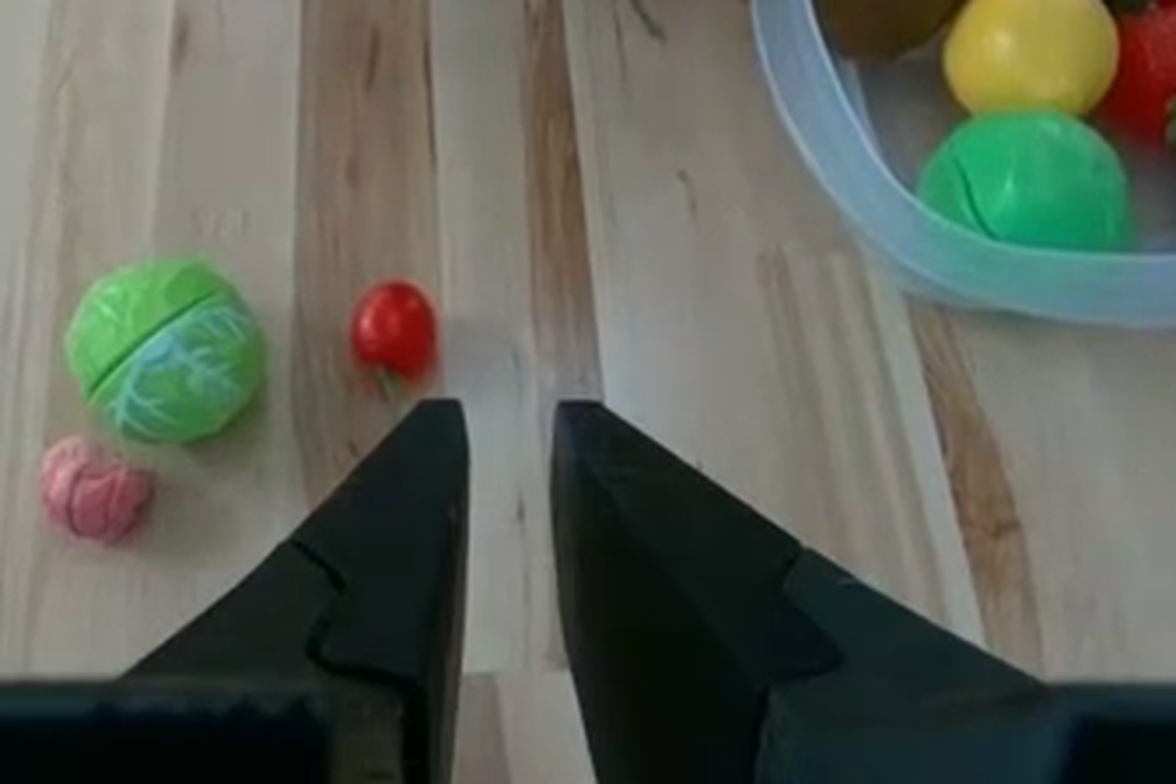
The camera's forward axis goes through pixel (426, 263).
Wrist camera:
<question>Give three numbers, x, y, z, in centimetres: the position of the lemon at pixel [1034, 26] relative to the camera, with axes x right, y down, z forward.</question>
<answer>(16.7, -6.5, 30.9)</answer>
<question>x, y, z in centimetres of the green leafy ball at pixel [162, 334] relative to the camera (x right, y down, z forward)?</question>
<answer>(-6.5, 1.8, 28.0)</answer>
